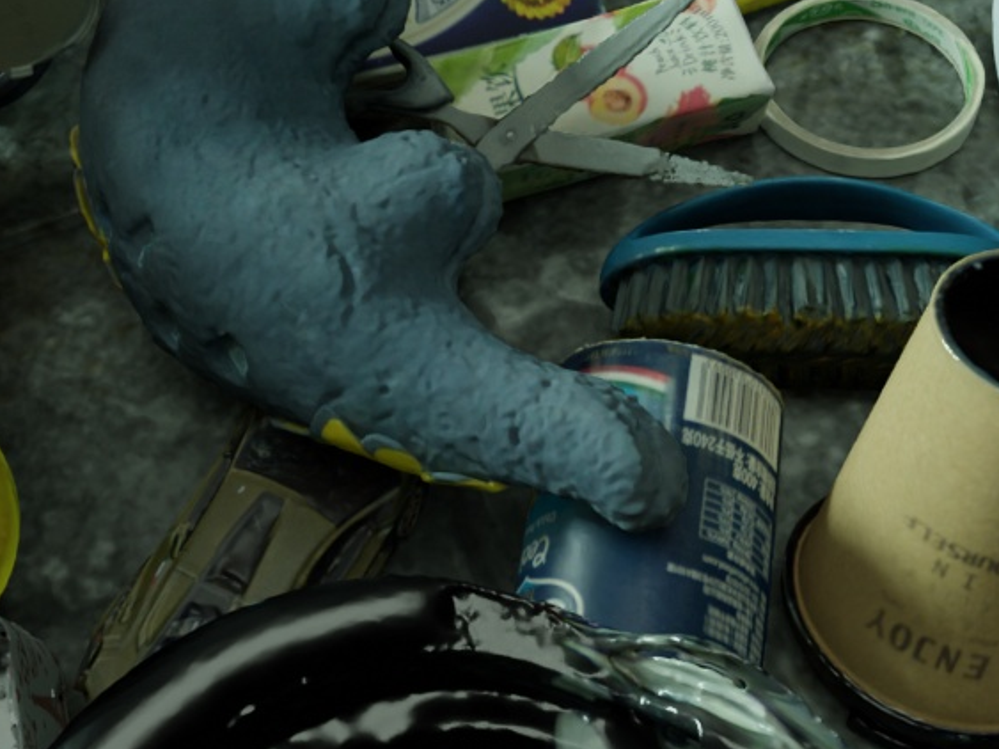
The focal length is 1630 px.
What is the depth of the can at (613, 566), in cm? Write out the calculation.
Edges: (702, 347), (635, 633)
Actual size ≈ 8.9 cm
Apparent size = sqrt((702 - 635)^2 + (633 - 347)^2) = 294 px
Depth = focal length * actual size / apparent size = 1630 * 8.9 / 294 = 49.3 cm
